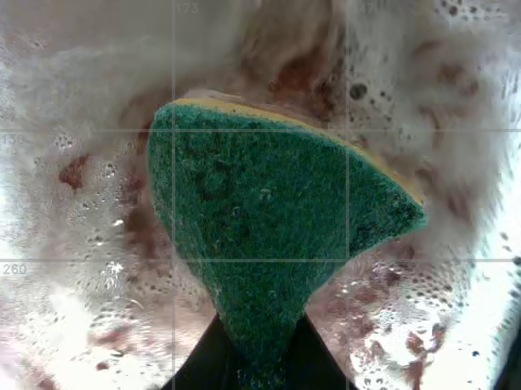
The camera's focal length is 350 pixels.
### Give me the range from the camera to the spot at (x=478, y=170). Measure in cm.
8.2

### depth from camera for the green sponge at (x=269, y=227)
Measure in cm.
6.8

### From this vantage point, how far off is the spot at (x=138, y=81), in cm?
8.0

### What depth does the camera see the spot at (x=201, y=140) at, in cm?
6.8

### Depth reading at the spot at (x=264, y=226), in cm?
6.8

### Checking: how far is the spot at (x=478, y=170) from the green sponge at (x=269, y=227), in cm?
5.3

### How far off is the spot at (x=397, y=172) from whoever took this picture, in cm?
8.0

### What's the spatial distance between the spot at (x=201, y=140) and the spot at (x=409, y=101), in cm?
4.8

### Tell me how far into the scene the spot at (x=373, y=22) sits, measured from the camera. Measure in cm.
7.6

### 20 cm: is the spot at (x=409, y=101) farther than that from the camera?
Nope

